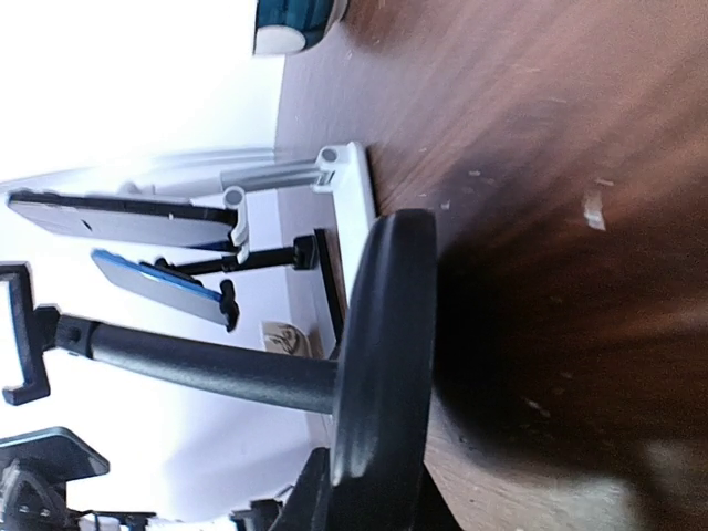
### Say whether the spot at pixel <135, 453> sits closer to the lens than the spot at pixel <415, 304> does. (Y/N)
N.

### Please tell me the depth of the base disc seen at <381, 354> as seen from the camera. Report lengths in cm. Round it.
7 cm.

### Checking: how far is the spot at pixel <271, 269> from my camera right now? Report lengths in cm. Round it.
82 cm.

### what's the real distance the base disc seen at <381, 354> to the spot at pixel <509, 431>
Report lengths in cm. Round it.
7 cm.

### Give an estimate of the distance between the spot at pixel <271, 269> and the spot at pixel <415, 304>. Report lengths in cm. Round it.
77 cm.

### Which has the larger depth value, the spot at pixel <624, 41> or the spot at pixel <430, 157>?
The spot at pixel <430, 157>.

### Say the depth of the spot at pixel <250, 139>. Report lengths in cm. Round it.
81 cm.

